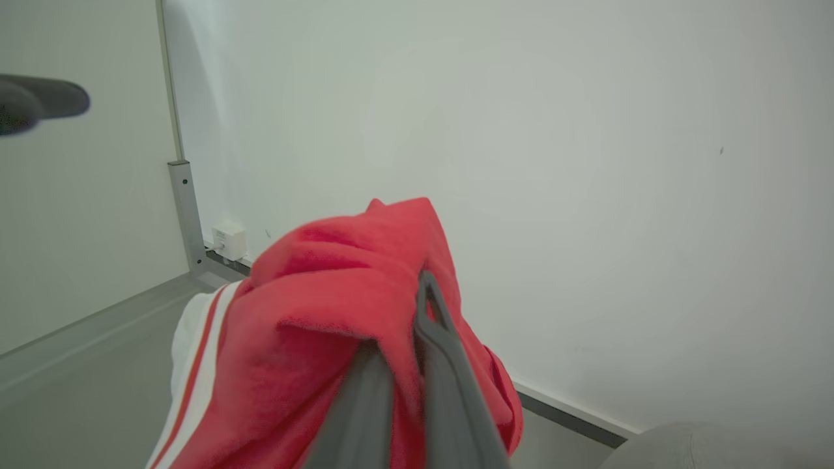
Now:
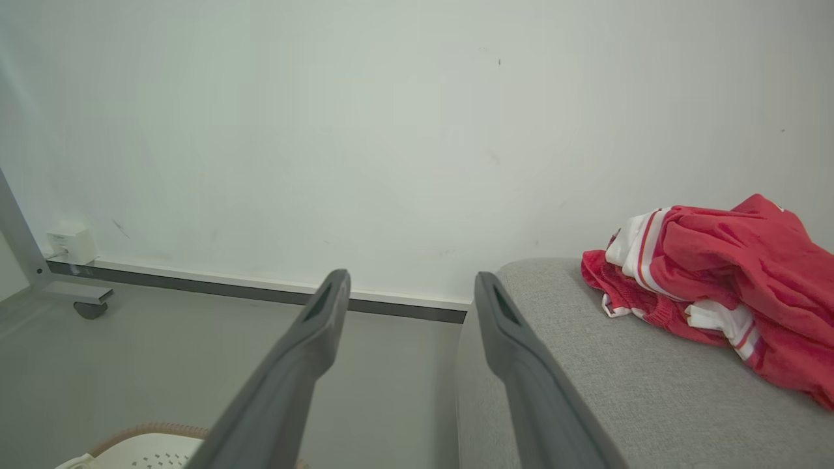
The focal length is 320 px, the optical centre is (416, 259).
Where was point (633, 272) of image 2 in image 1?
out of view
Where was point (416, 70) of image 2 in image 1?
[606, 146]
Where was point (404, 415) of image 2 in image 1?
out of view
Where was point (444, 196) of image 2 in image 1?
[600, 288]
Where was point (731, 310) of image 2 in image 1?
out of view
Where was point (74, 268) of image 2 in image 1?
[226, 261]
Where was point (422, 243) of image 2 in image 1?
[556, 332]
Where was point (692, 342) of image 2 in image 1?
out of view
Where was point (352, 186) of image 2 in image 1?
[493, 253]
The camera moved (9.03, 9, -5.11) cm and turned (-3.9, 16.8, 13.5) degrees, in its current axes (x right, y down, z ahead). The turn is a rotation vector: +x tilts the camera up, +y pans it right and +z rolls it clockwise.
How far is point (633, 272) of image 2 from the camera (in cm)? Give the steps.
In image 1: out of view, so can't triangulate
Depth by eye ≈ 31.8 cm
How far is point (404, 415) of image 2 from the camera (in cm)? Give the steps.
In image 1: out of view, so can't triangulate
Depth by eye ≈ 60.7 cm
